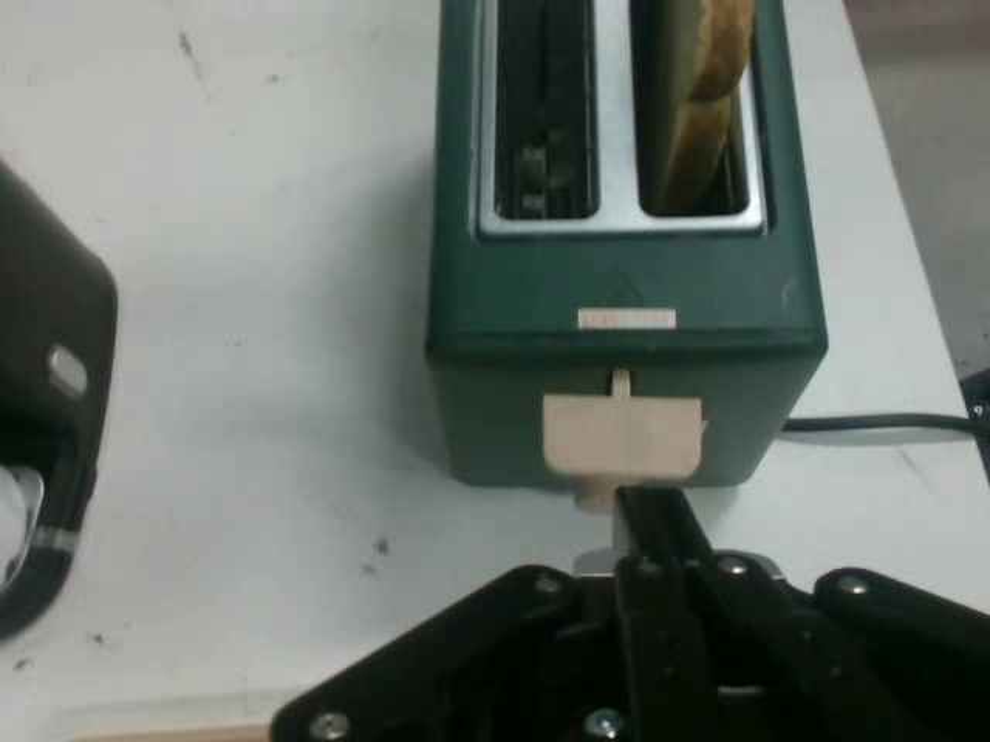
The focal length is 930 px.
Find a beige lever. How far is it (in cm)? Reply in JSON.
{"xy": [622, 435], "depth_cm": 29.6}
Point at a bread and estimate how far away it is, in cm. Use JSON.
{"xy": [704, 93], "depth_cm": 28.8}
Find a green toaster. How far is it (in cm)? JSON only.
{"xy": [619, 285], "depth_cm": 29.2}
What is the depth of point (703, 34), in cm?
27.8
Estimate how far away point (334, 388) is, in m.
0.47
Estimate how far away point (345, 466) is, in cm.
45.3
